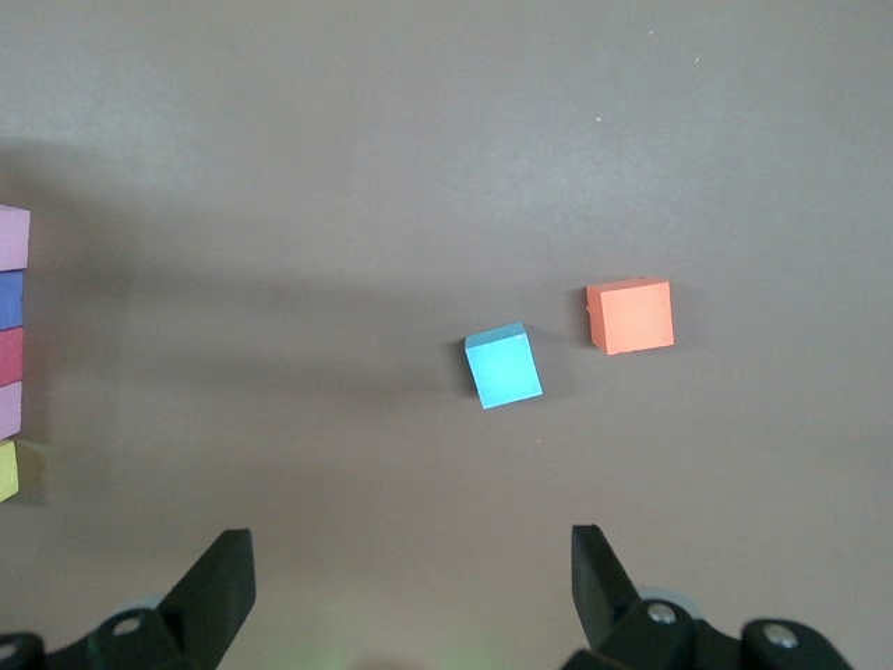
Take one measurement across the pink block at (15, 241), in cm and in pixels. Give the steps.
Actual size ≈ 6.0 cm
Endpoints: (15, 208), (15, 268)
Apparent size = 268 − 208 = 60 px
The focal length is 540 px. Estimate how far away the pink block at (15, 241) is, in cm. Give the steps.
Distance from the camera = focal length × actual size ÷ apparent size = 540 × 6.0 ÷ 60 = 54.0 cm
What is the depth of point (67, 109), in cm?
52.4
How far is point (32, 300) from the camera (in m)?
0.566
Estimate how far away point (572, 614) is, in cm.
61.0
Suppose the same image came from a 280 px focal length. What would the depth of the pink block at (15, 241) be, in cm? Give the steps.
Distance from the camera = focal length × actual size ÷ apparent size = 280 × 6.0 ÷ 60 = 28.0 cm
